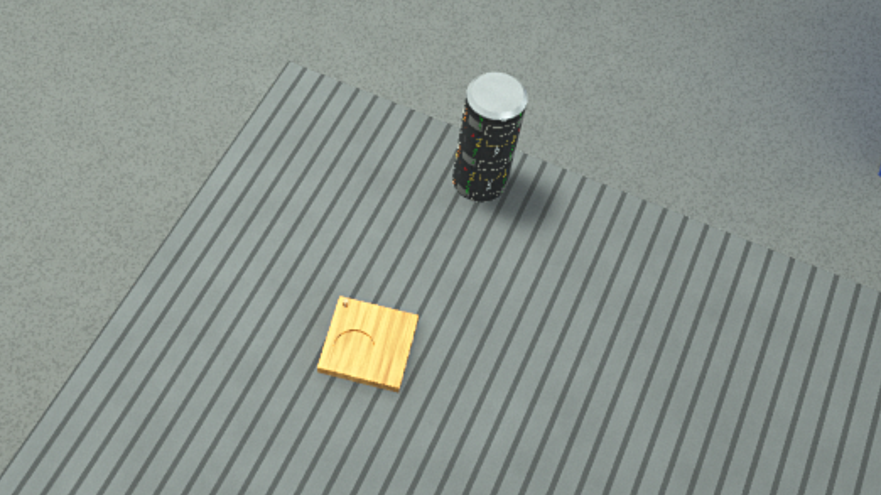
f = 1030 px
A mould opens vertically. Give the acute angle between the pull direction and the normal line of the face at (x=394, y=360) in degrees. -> 1°.
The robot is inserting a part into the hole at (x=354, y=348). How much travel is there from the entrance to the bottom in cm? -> 0.4 cm.
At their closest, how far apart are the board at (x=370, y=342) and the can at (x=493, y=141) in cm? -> 13.9 cm.
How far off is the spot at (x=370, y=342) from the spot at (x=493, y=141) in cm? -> 20.7 cm.
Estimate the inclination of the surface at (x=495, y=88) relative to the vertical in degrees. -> 90°.
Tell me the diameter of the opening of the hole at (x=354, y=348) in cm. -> 3.7 cm.
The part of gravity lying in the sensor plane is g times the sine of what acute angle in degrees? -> 32°.
